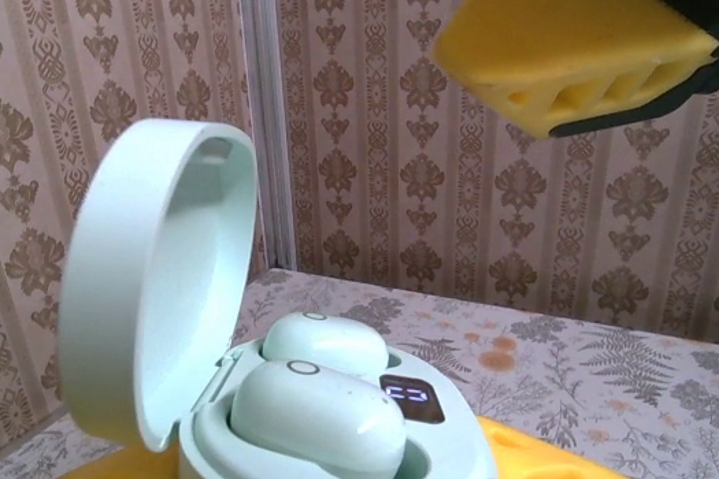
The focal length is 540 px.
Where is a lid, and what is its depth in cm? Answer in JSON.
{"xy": [137, 278], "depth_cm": 4.7}
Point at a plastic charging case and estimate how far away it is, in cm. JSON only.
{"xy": [159, 323], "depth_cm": 7.3}
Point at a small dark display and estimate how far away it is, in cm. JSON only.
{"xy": [415, 396], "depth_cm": 7.6}
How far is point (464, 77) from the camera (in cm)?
10.6
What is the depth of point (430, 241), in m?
0.83
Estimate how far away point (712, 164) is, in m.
0.61
